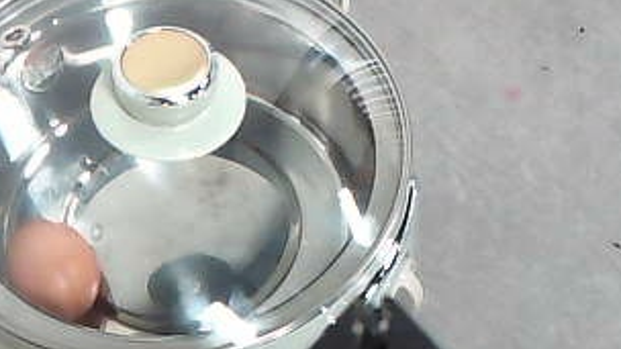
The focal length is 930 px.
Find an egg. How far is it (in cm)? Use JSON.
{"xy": [56, 272], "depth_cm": 45.9}
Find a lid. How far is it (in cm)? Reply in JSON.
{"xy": [156, 152], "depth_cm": 41.4}
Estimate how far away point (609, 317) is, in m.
0.576
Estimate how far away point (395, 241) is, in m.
0.455
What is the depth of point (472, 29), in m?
0.697
